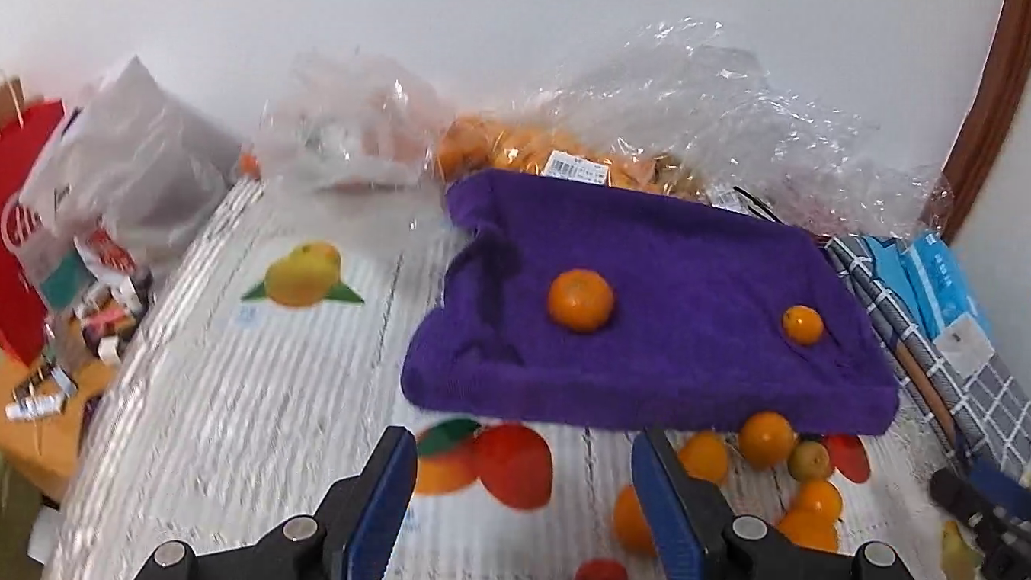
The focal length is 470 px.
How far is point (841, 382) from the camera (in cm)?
31.3
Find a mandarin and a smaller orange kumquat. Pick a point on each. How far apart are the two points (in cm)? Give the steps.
Mandarin: pixel (580, 302), depth ~ 29.1 cm
Smaller orange kumquat: pixel (803, 325), depth ~ 32.3 cm
Difference across the image ~ 18.6 cm
Depth difference = 32.3 - 29.1 = 3.2 cm
Total distance = sqrt(difference across the image**2 + depth difference**2) = sqrt(18.6**2 + 3.2**2) = 18.9 cm
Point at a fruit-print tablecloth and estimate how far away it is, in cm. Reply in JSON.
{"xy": [243, 399], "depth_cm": 23.1}
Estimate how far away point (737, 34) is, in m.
0.414
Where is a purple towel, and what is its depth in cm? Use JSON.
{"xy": [685, 277], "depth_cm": 37.1}
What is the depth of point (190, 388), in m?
0.226
